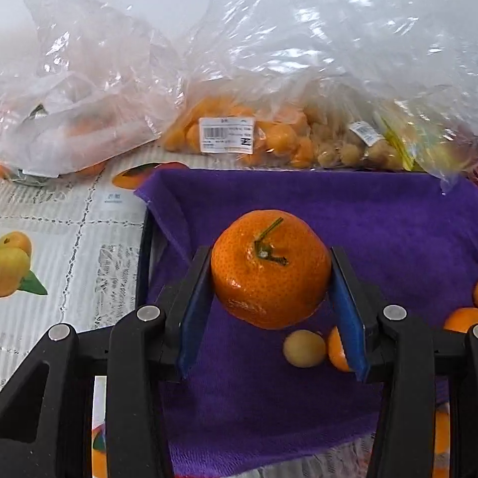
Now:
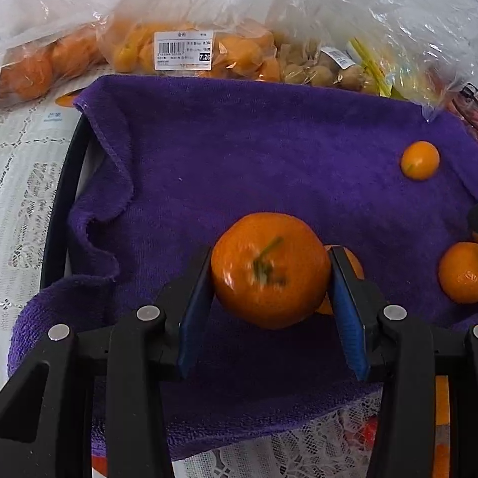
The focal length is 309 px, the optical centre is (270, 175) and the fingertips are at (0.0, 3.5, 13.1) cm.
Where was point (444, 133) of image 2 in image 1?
[459, 200]
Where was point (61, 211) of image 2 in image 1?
[140, 295]
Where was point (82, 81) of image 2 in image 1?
[134, 160]
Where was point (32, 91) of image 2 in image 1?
[89, 171]
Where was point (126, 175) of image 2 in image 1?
[186, 258]
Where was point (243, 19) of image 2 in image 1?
[279, 107]
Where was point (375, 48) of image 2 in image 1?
[398, 125]
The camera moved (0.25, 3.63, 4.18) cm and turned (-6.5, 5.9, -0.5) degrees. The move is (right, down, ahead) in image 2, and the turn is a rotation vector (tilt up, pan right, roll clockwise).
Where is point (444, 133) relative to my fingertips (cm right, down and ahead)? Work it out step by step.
In image 1: (459, 200)
Lens distortion: too large to triangulate
Depth by eye ≈ 27.8 cm
Right of the camera ≈ 17.7 cm
Down from the camera ≈ -4.3 cm
From the fingertips = (right, down, depth) - fingertips = (17.7, -4.3, 27.8) - (0.0, 3.5, 13.1) = (17.7, -7.8, 14.7) cm
Between the fingers? no
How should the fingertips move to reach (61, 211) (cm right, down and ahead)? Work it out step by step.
In image 1: (140, 295)
Lens distortion: too large to triangulate
Depth by eye ≈ 11.6 cm
Right of the camera ≈ -9.5 cm
Down from the camera ≈ 1.6 cm
From the fingertips = (right, down, depth) - fingertips = (-9.5, 1.6, 11.6) - (0.0, 3.5, 13.1) = (-9.5, -1.9, -1.5) cm
Between the fingers? no
